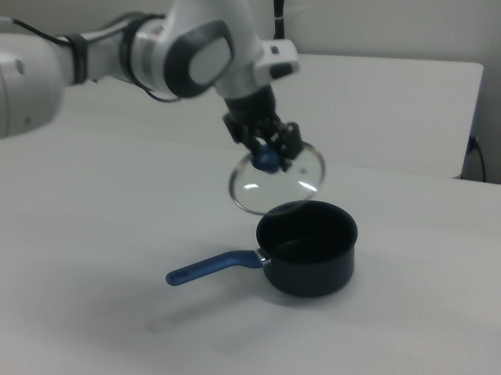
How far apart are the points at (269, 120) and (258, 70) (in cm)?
9.5
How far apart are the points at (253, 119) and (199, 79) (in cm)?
15.7
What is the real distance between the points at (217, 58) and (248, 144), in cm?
24.9
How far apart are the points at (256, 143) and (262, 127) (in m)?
0.079
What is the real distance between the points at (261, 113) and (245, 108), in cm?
2.7
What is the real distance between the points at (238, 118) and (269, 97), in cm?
5.6
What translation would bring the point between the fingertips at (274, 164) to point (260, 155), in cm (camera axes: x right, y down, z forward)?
-2.3, -1.6, 1.2
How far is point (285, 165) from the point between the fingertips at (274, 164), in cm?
4.0
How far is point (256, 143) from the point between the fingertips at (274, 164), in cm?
4.8
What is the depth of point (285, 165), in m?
0.934
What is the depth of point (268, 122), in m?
0.873
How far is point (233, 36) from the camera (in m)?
0.763
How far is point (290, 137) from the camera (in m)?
0.867
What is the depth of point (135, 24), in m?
0.777
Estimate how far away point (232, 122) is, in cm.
94.5
